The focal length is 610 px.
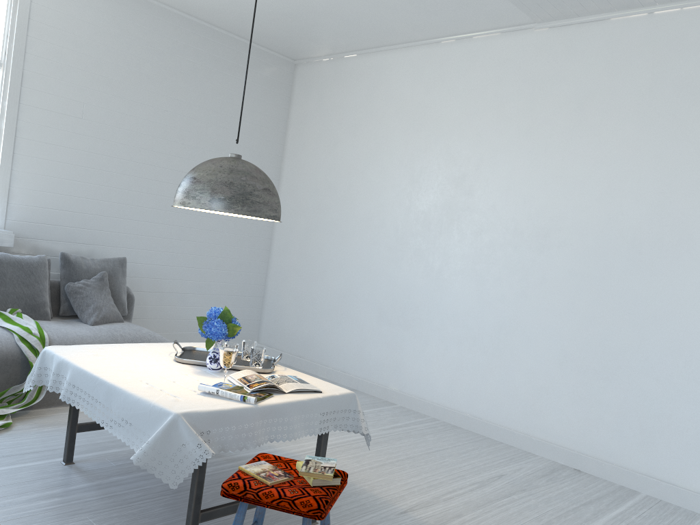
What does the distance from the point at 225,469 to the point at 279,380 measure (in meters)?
0.95

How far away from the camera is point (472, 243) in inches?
223

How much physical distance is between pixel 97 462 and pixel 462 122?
14.0ft

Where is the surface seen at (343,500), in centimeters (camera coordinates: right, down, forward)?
(-4, 136, 362)

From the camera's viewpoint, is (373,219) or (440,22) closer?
(440,22)

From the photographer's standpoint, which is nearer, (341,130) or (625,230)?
(625,230)

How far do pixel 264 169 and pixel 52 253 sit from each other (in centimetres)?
266

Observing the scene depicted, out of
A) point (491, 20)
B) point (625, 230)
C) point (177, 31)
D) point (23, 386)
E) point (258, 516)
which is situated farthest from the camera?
point (177, 31)

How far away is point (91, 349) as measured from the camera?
11.5ft

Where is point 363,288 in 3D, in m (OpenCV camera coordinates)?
(0.14, 0.16, 6.53)

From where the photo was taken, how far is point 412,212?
6.15 m

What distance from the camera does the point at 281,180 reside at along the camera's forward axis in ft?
24.8

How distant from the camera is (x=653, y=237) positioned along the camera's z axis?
4.59 m

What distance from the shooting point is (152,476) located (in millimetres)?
3583

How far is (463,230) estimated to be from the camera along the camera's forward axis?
5.73m

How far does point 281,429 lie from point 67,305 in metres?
3.28

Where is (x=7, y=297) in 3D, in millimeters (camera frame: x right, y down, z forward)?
(-2742, 189, 4858)

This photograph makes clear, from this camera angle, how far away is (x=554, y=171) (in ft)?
16.9

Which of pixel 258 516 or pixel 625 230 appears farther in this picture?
pixel 625 230

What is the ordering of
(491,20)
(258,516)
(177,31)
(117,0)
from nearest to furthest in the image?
(258,516)
(491,20)
(117,0)
(177,31)

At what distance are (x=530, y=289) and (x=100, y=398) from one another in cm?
363

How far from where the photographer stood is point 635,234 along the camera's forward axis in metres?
4.68

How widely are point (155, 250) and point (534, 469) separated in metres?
4.33
